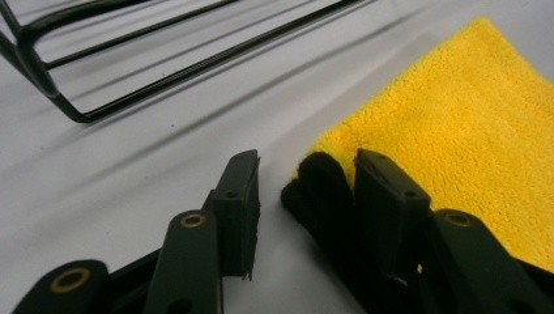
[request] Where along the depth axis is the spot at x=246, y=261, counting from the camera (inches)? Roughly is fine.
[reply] 3 in
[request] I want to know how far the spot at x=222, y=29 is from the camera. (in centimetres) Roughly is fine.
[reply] 15 cm
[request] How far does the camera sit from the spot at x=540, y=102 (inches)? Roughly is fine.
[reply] 6 in
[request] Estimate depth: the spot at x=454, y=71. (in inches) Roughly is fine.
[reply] 6 in
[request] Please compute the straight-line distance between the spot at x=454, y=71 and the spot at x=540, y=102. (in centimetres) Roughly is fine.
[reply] 5 cm
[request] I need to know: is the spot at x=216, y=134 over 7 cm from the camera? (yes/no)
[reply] yes
